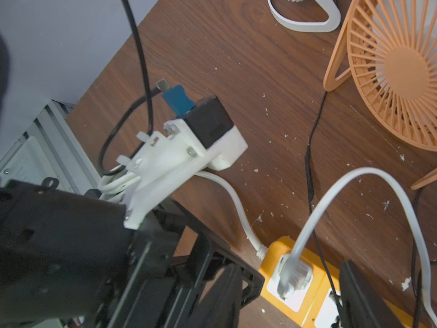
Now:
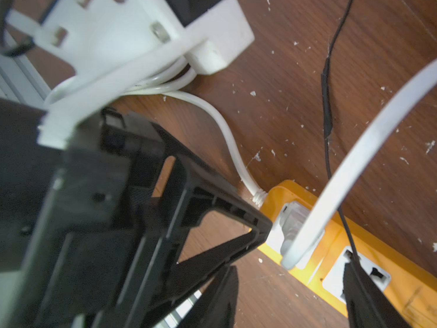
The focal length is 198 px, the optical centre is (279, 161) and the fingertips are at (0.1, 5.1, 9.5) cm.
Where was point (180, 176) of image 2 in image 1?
[204, 245]
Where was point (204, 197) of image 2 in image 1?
[217, 258]
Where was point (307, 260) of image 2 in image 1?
[300, 303]
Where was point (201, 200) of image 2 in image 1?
[215, 261]
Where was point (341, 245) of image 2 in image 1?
[326, 288]
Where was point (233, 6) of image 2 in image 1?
[235, 133]
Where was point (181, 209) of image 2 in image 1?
[204, 268]
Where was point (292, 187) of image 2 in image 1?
[287, 241]
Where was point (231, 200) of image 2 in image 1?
[235, 260]
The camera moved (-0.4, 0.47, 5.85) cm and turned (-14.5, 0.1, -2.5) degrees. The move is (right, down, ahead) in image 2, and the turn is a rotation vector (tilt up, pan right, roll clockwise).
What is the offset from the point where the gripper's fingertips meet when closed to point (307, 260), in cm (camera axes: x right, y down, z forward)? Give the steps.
Match in image 1: (300, 303)
Lens distortion: small, but non-square pixels can throw off triangulation
Estimated depth ~ 13.5 cm
Right of the camera ~ 1.9 cm
Down from the camera ~ 6.3 cm
Offset = (right, down, depth) - fingertips = (1.9, 6.3, 13.5) - (0.1, 5.1, 9.5) = (1.8, 1.2, 4.0) cm
Between the fingers? no
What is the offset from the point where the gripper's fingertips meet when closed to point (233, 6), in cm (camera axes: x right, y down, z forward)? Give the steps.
Match in image 1: (235, 133)
Lens distortion: small
Without the rotation = (235, 133) rotated by (14.5, -0.1, 2.5) degrees = (234, 77)
Disparity in y = 77 - 6 = 71 px
Pixels from centre = 77 - 161 = -84 px
Depth = (focal length * move down - pixels from centre * move ahead) / disparity = (198 * 0.47 - (-84) * 5.85) / 71 = (93.06 - (-491.4)) / 71 = 584.46 / 71 = 8.2 cm
Right of the camera ~ -2.0 cm
Down from the camera ~ -6.0 cm
Offset = (right, down, depth) - fingertips = (-2.0, -6.0, 8.2) - (0.1, 5.1, 9.5) = (-2.1, -11.1, -1.3) cm
Between the fingers? no
